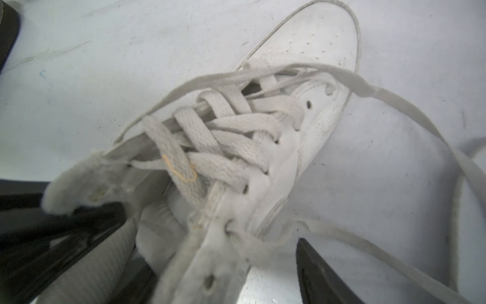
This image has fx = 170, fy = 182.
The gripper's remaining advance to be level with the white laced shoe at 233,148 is 10 millimeters.
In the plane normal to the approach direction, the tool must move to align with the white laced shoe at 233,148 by 2 millimeters left and 54 millimeters up.
